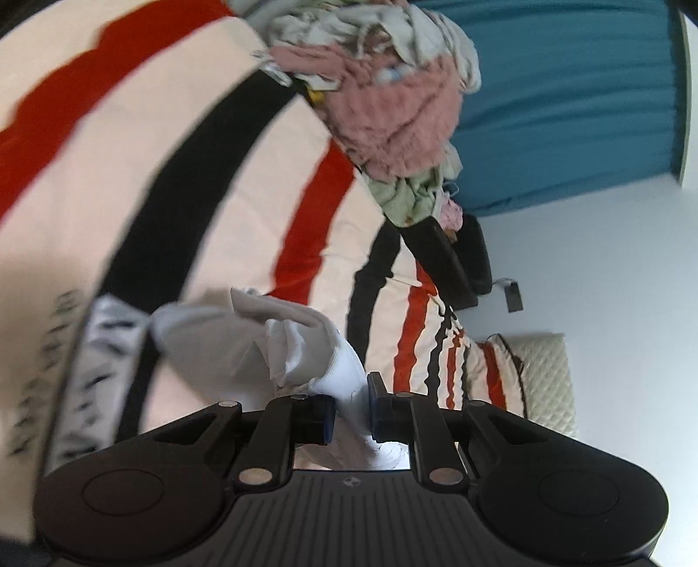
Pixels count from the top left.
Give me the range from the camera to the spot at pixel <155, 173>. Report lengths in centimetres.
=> 26.5 cm
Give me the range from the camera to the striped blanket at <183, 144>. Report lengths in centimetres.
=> 29.7 cm
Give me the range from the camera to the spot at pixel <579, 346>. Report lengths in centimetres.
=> 135.0 cm
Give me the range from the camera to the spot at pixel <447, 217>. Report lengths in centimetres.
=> 160.7 cm
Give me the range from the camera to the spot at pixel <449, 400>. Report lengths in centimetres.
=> 100.7 cm
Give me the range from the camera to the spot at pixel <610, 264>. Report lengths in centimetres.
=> 141.4 cm
